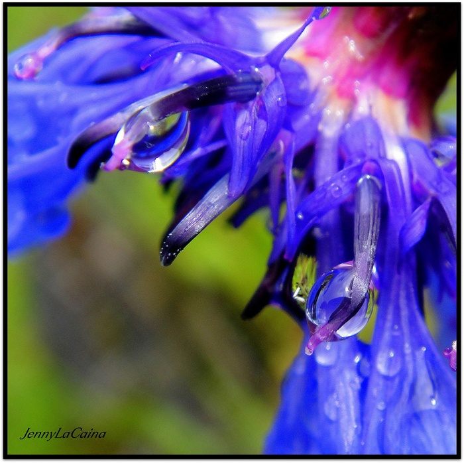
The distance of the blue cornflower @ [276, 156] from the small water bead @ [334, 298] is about 0.7 cm.
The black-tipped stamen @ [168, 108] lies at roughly 3.2 cm from the camera.
